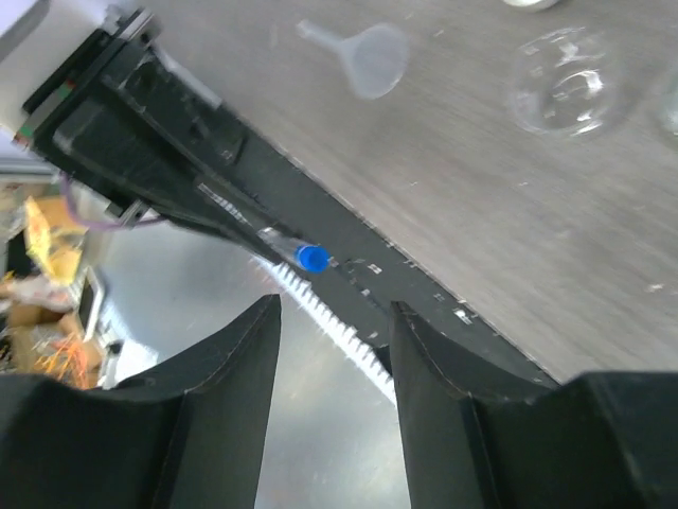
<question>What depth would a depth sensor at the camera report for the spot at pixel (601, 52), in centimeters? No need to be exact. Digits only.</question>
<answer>27</answer>
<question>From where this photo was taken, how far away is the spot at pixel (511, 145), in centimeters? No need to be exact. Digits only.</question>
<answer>32</answer>
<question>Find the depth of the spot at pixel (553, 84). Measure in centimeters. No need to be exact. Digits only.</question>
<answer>29</answer>
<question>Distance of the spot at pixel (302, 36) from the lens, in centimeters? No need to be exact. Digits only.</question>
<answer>43</answer>
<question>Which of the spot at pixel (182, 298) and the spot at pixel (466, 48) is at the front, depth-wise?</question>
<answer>spot at pixel (466, 48)</answer>
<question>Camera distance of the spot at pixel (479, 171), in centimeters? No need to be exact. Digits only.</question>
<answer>33</answer>
